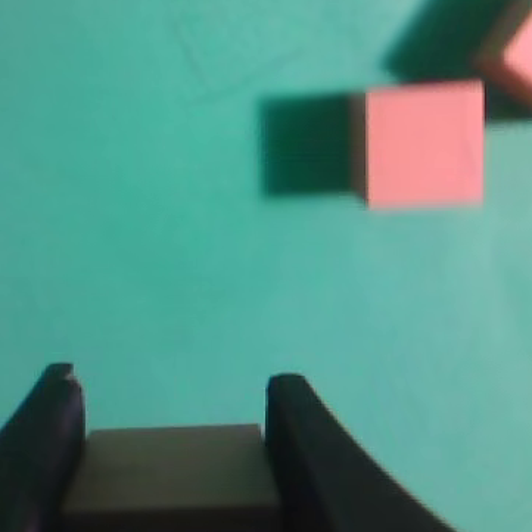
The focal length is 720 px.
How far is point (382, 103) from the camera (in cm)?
19.3
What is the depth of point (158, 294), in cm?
23.9
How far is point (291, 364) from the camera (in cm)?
23.8
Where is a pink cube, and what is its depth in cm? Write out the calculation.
Pixel: (420, 131)
Edges: (417, 85), (421, 206)
Span in the image = √((421 - 417)² + (206 - 85)²) = 121 px
Physical span ≈ 3.2 cm
Depth = focal length · physical span / span in the image = 720 · 3.2 / 121 = 19.0 cm
